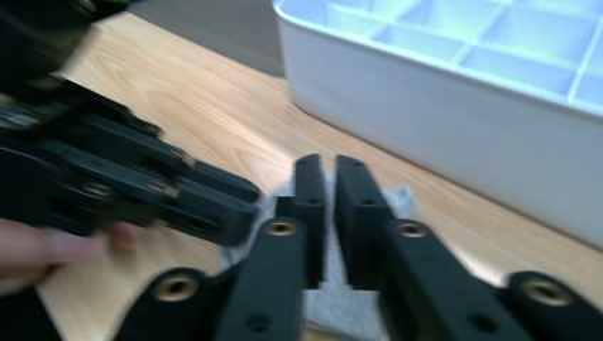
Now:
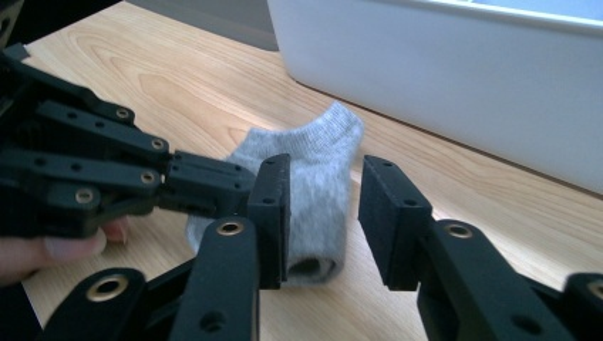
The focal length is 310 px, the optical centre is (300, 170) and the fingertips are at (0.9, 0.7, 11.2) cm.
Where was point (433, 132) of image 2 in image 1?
[423, 167]
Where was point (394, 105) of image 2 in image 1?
[392, 141]
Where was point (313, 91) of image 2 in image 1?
[316, 120]
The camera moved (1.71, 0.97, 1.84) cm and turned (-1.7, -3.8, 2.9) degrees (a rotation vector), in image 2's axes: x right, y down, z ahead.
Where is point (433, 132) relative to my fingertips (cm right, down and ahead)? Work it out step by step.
Same point in image 1: (423, 167)
Lens distortion: small
With the camera's turn undone = (423, 167) rotated by (1.7, 3.8, -2.9) degrees = (447, 151)
Disparity in y = 151 - 132 = 19 px
Pixels from centre = 151 - 170 = -19 px
Depth = (focal length * move down - pixels from centre * move ahead) / disparity = (310 * 0.97 - (-19) * 1.84) / 19 = (300.7 - (-34.96)) / 19 = 335.66 / 19 = 17.7 cm
Right of the camera = (x - centre x) * depth / focal length = (433 - 300) * 17.7 / 310 = 7.6 cm
Down from the camera = (y - centre y) * depth / focal length = (132 - 170) * 17.7 / 310 = -2.2 cm
Offset = (right, down, depth) - fingertips = (7.6, -2.2, 17.7) - (0.9, 0.7, 11.2) = (6.7, -2.9, 6.5) cm
Would the fingertips close on that exact spot? no
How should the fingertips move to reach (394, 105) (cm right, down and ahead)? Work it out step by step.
Same point in image 1: (392, 141)
Lens distortion: small
With the camera's turn undone = (392, 141) rotated by (1.7, 3.8, -2.9) degrees = (413, 126)
Disparity in y = 126 - 105 = 21 px
Pixels from centre = 126 - 170 = -44 px
Depth = (focal length * move down - pixels from centre * move ahead) / disparity = (310 * 0.97 - (-44) * 1.84) / 21 = (300.7 - (-80.96)) / 21 = 381.66 / 21 = 18.2 cm
Right of the camera = (x - centre x) * depth / focal length = (394 - 300) * 18.2 / 310 = 5.5 cm
Down from the camera = (y - centre y) * depth / focal length = (105 - 170) * 18.2 / 310 = -3.8 cm
Offset = (right, down, depth) - fingertips = (5.5, -3.8, 18.2) - (0.9, 0.7, 11.2) = (4.6, -4.5, 7.0) cm
Would the fingertips close on that exact spot? no
